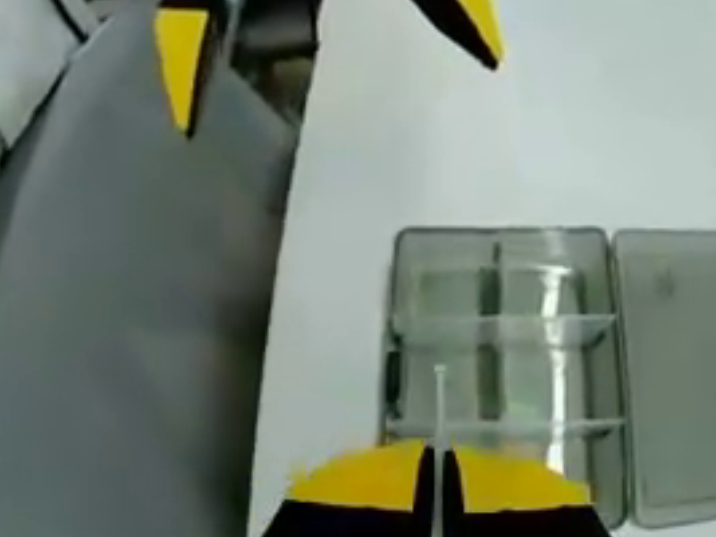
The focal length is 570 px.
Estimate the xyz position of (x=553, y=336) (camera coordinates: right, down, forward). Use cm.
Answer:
(10.8, 4.0, 30.4)

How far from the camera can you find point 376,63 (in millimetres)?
422

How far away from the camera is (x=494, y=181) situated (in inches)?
14.23

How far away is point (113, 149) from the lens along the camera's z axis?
0.29 metres

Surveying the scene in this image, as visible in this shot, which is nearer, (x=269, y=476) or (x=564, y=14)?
(x=269, y=476)

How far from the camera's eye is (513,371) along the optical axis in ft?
1.01

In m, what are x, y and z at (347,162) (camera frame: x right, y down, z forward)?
(-0.008, -0.072, 0.386)

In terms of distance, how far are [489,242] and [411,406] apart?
0.330ft

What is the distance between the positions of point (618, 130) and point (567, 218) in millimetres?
85

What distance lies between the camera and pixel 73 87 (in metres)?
0.27

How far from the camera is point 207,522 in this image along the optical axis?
298mm

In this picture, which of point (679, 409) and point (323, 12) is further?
point (323, 12)

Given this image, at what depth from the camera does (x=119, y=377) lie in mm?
286

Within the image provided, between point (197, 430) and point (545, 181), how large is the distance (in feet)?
0.88

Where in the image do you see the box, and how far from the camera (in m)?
[502,371], 0.309 m

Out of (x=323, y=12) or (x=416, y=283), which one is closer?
(x=416, y=283)

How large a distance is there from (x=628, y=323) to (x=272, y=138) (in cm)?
26.5

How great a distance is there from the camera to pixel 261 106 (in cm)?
38.3
